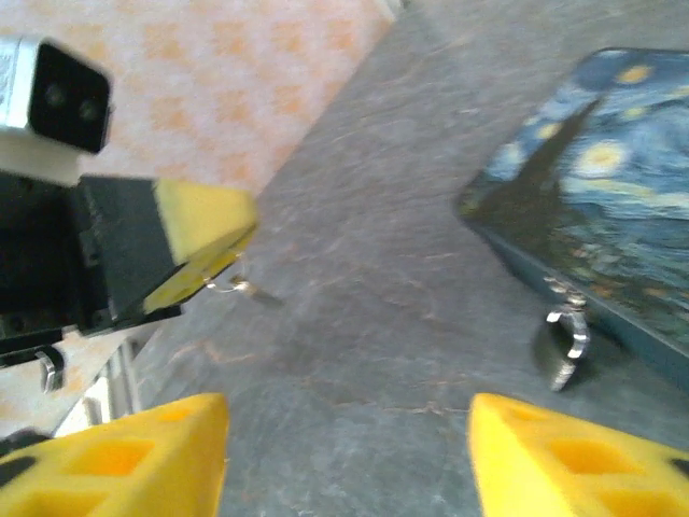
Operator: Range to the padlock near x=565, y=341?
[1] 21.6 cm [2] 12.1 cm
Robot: [1]
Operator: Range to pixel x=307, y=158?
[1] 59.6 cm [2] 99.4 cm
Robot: [1]
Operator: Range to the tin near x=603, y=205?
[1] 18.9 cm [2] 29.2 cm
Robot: [1]
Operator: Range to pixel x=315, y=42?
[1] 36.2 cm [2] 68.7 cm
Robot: [2]
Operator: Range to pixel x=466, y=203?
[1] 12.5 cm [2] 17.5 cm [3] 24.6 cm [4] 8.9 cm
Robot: [3]
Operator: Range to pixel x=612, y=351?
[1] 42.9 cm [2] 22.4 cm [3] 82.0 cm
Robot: [2]
